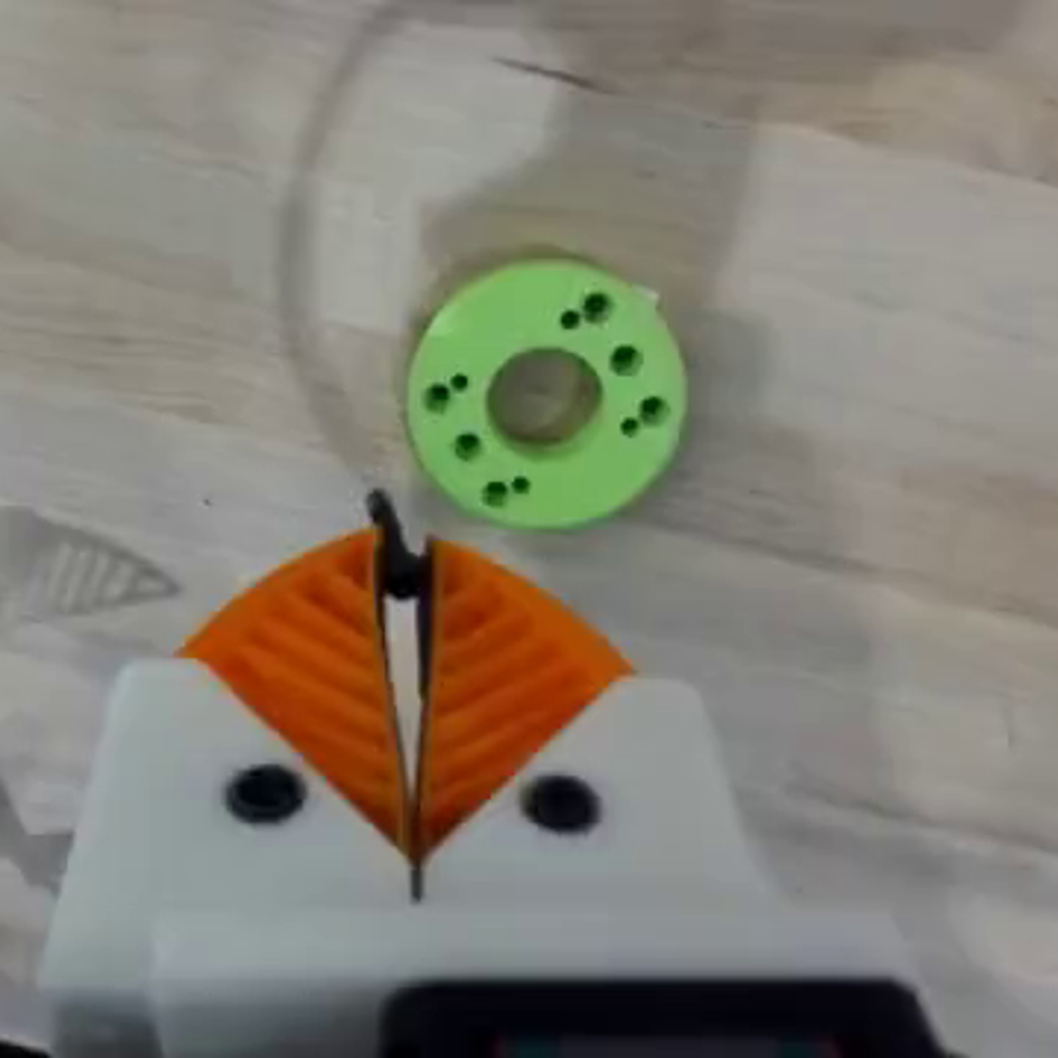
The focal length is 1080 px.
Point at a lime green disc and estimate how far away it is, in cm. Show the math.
Pixel: (545, 395)
Opposite edges: (407, 393), (686, 393)
Span in the image = 686 - 407 = 279 px
Physical span ≈ 8.9 cm
Depth = focal length * physical span / span in the image = 1080 * 8.9 / 279 = 34.5 cm
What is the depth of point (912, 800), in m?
0.403
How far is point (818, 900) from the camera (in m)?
0.420
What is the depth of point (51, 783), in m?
0.439
